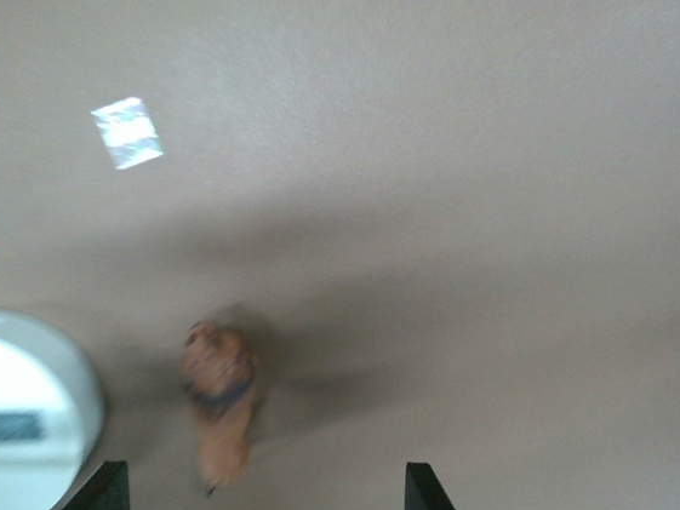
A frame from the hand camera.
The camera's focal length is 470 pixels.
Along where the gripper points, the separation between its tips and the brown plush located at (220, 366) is 1.6 in.
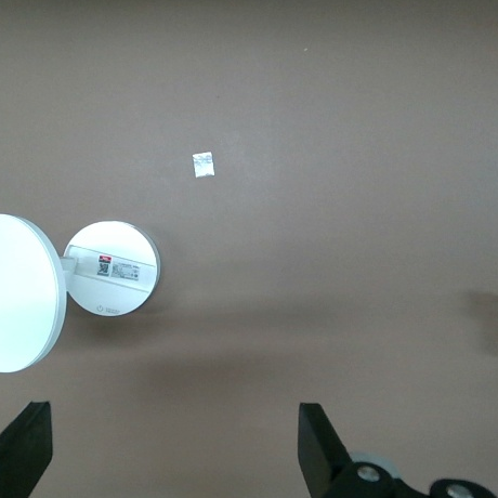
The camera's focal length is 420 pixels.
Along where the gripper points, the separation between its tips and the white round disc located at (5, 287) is 5.8 in.
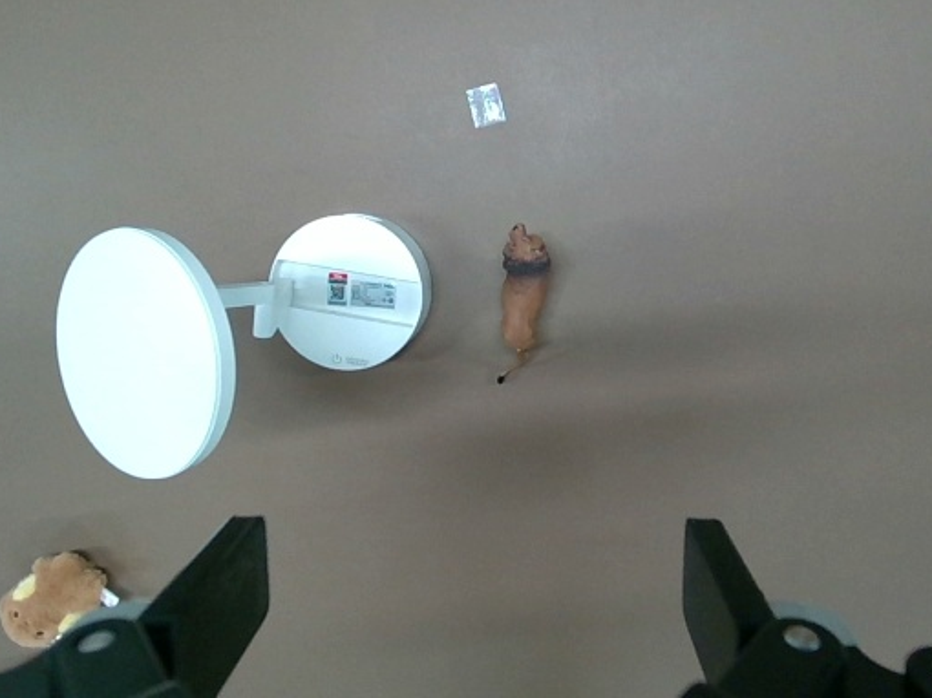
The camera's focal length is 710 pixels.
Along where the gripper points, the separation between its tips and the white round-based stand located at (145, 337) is 6.4 in.
